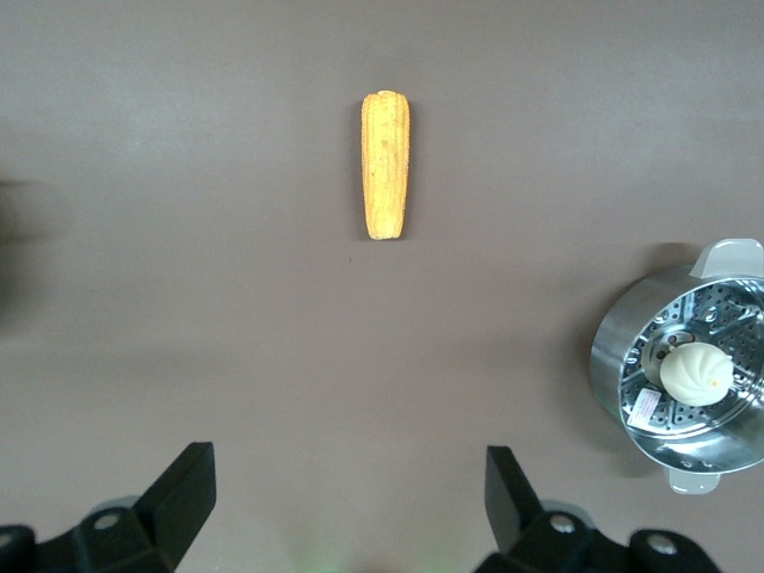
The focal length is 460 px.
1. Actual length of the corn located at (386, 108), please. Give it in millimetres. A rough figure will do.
152
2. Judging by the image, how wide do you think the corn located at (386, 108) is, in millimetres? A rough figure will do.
48
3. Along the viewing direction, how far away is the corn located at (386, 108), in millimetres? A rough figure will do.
472
